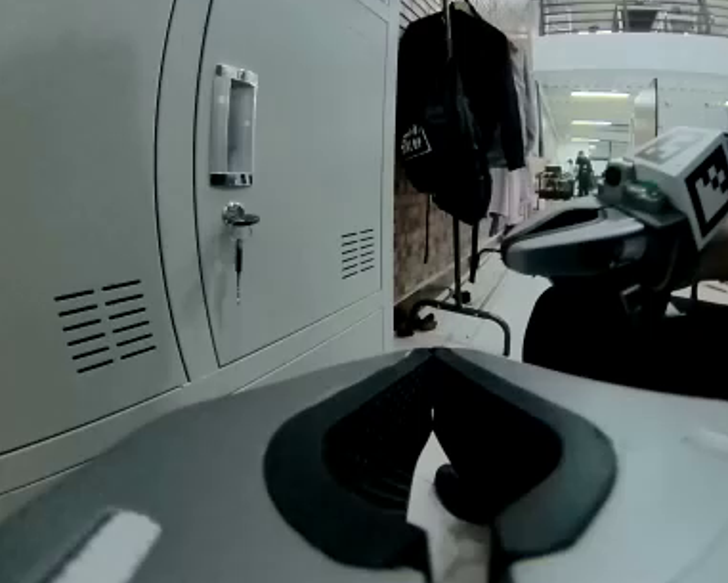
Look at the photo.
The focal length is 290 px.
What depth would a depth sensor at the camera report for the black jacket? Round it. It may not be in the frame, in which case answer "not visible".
72 centimeters
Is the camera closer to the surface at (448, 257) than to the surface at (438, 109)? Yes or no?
no
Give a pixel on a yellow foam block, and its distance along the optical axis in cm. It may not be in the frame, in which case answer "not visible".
not visible
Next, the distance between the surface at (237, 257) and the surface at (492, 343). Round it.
135 centimeters
